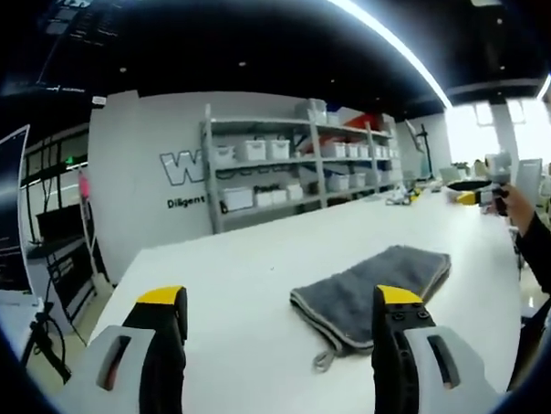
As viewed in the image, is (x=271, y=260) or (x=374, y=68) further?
(x=374, y=68)

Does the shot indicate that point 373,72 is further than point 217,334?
Yes

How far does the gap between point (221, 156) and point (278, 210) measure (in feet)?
4.357

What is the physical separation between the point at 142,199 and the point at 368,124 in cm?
411.2

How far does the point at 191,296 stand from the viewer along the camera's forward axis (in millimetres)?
390

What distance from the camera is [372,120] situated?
14.460ft

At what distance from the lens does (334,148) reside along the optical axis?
299.1 centimetres

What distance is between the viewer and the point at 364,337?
0.191 m

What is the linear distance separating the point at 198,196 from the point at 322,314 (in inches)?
100.94

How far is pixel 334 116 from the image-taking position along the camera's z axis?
2988 mm

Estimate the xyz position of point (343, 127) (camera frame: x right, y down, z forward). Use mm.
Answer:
(1178, -1371, 3013)

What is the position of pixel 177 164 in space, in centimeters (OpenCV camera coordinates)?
(-134.6, -57.1, 237.4)

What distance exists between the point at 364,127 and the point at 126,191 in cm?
517.7

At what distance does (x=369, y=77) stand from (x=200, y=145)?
10.418 feet

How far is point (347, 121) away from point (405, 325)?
4.809m

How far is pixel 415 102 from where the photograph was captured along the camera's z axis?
11.661 feet

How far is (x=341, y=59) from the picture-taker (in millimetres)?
2191

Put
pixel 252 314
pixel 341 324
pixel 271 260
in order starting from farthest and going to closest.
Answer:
1. pixel 271 260
2. pixel 252 314
3. pixel 341 324

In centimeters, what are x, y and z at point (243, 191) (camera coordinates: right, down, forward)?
(-41.6, -19.9, 246.4)

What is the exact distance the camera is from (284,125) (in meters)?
2.644

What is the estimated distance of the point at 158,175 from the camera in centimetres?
224.3

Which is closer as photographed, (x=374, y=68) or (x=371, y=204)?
(x=371, y=204)

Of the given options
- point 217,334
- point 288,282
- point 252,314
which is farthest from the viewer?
point 288,282
